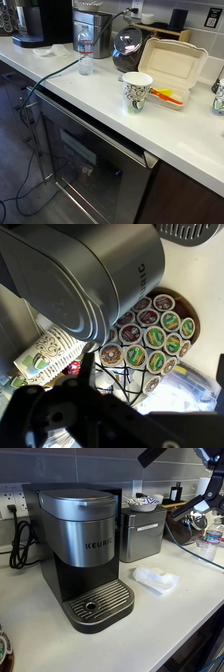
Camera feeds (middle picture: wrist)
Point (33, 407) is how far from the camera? From the lens, point (33, 407) is about 0.096 meters away.
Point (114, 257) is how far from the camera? From the lens, point (114, 257) is about 0.232 meters away.
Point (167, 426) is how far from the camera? From the lens, point (167, 426) is about 0.088 meters away.
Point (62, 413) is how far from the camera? From the lens, point (62, 413) is about 0.115 meters away.
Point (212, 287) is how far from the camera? From the lens, point (212, 287) is about 0.491 meters away.
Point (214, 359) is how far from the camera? From the lens, point (214, 359) is about 0.616 meters away.
